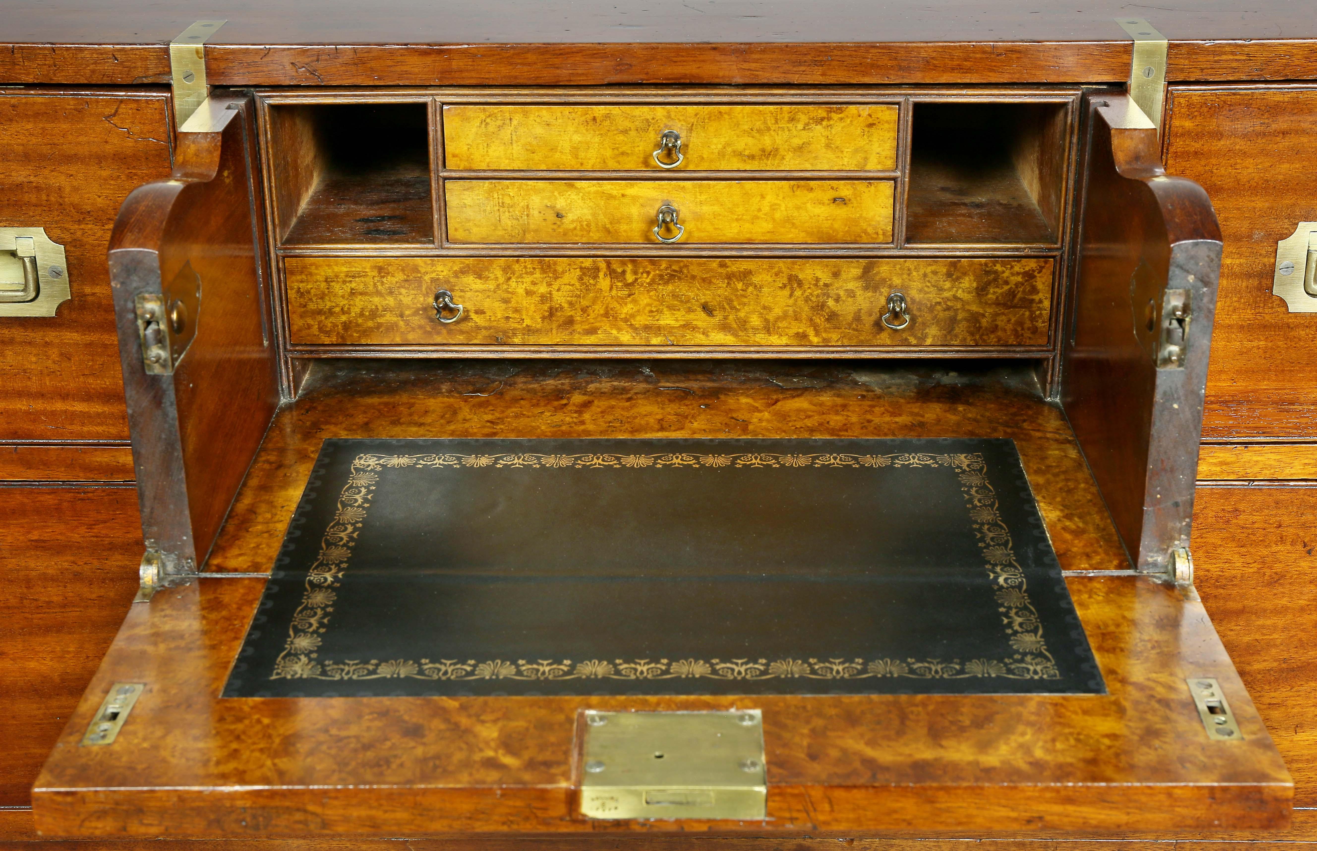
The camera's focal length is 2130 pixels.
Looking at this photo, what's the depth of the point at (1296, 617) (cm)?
About 140.8 cm.
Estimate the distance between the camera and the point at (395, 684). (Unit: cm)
104.3 cm, roughly.
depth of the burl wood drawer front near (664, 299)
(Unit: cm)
About 131.6 cm.
